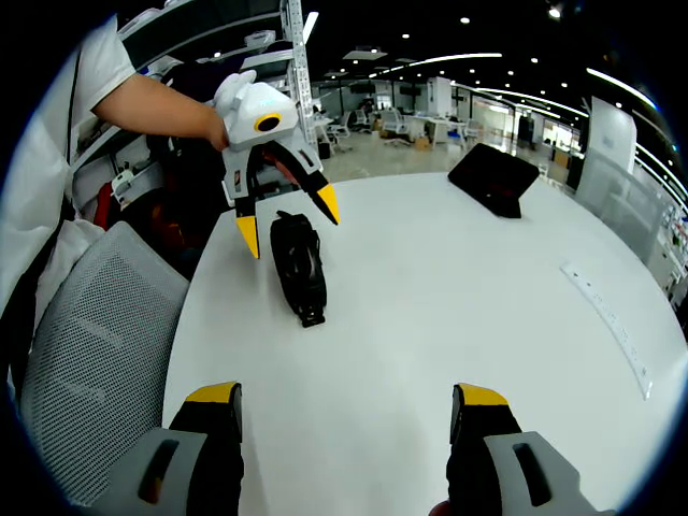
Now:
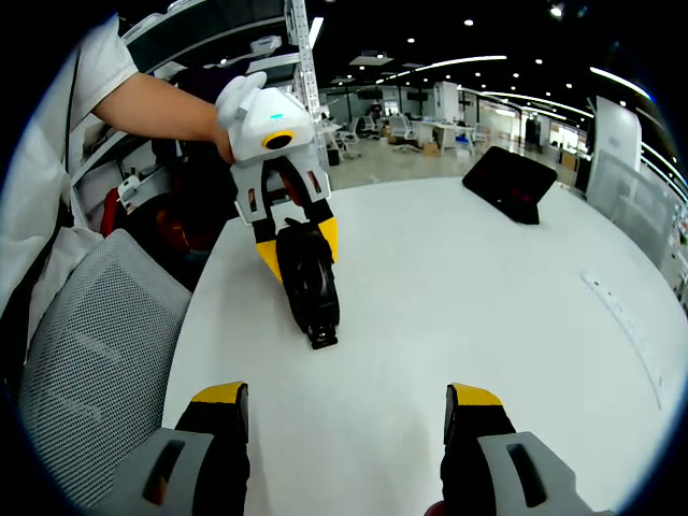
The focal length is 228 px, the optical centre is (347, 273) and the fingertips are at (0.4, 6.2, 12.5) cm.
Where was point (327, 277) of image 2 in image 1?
[315, 263]
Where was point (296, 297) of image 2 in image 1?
[287, 279]
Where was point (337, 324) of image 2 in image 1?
[324, 305]
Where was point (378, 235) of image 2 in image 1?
[365, 227]
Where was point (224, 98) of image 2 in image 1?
[220, 92]
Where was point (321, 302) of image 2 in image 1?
[311, 284]
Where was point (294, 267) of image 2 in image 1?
[285, 252]
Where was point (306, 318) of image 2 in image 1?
[297, 299]
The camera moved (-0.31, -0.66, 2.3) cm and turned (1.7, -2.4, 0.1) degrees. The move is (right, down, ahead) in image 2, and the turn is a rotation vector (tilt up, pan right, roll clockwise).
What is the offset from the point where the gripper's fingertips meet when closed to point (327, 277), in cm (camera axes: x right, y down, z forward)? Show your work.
In image 1: (315, 263)
Lens distortion: small
Corrected for the turn = (315, 263) rotated by (-1.7, 2.4, -0.1) degrees = (325, 270)
Parallax in y = 270 - 277 = -7 px, too small to triangulate
Estimated depth: about 19.4 cm
Right of the camera = (x - centre x) * depth / focal length = (327 - 347) * 19.4 / 228 = -1.7 cm
Down from the camera = (y - centre y) * depth / focal length = (277 - 273) * 19.4 / 228 = 0.3 cm
From the fingertips = (right, down, depth) - fingertips = (-1.7, 0.3, 19.4) - (0.4, 6.2, 12.5) = (-2.1, -5.9, 6.9) cm
Between the fingers? no
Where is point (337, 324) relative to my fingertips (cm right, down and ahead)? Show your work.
In image 1: (324, 305)
Lens distortion: small
Corrected for the turn = (324, 305) rotated by (-1.7, 2.4, -0.1) degrees = (334, 312)
Parallax in y = 312 - 324 = -12 px
Pixels from centre = 312 - 273 = 39 px
Depth = (focal length * move down - pixels from centre * move ahead) / parallax = (228 * (-0.66) - 39 * 2.3) / (-12) = (-150.48 - 89.7) / (-12) = -240.18 / (-12) = 20.0 cm
Right of the camera = (x - centre x) * depth / focal length = (337 - 347) * 20.0 / 228 = -0.9 cm
Down from the camera = (y - centre y) * depth / focal length = (324 - 273) * 20.0 / 228 = 4.5 cm
From the fingertips = (right, down, depth) - fingertips = (-0.9, 4.5, 20.0) - (0.4, 6.2, 12.5) = (-1.3, -1.7, 7.5) cm
Between the fingers? no
